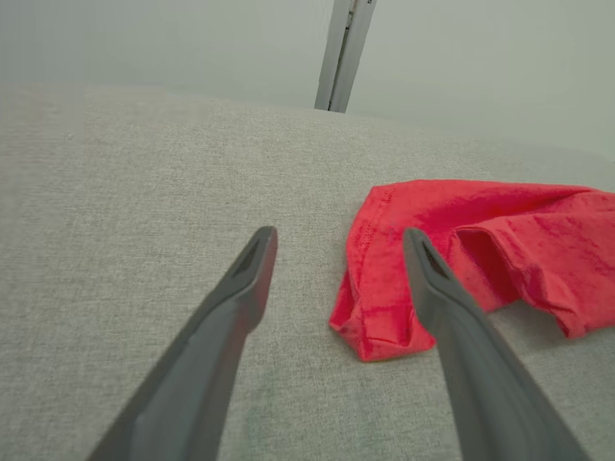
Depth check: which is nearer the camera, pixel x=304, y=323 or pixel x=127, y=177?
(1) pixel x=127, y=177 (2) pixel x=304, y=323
2

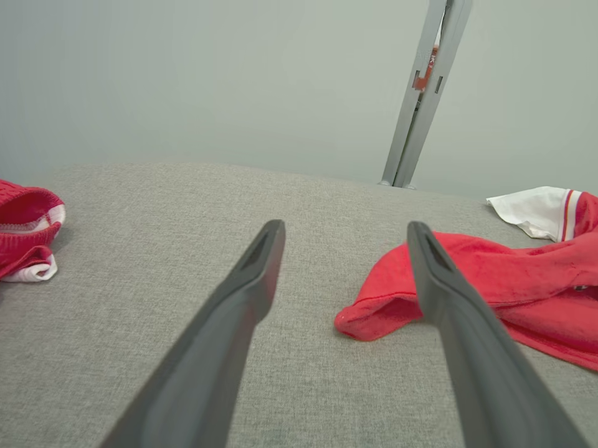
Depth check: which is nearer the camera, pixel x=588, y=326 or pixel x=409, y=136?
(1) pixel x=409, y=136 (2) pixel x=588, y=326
2

